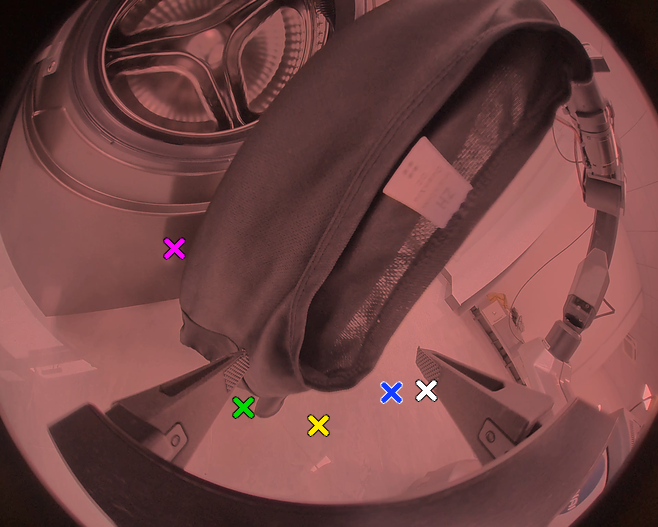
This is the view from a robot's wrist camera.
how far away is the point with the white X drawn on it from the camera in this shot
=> 54.7 cm
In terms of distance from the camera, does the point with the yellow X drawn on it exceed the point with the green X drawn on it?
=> yes
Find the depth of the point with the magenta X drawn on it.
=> 22.1 cm
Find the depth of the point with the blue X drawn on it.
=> 46.8 cm
